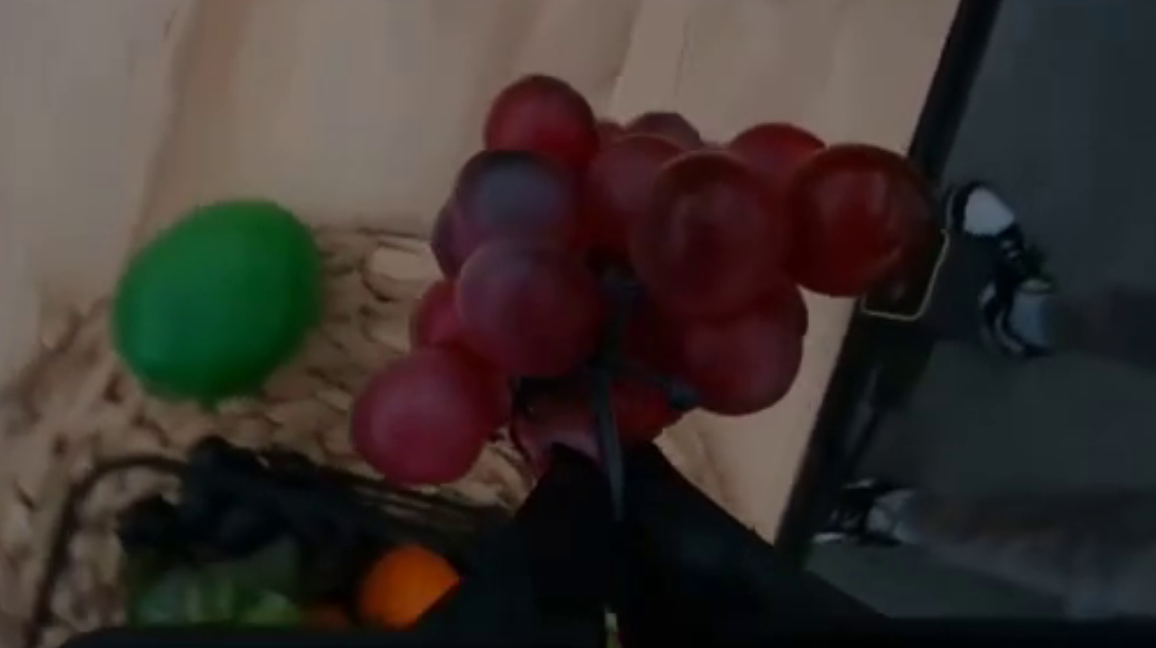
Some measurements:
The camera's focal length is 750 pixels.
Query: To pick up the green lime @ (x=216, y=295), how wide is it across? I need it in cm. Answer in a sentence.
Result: The green lime @ (x=216, y=295) is roughly 8.2 centimeters across.
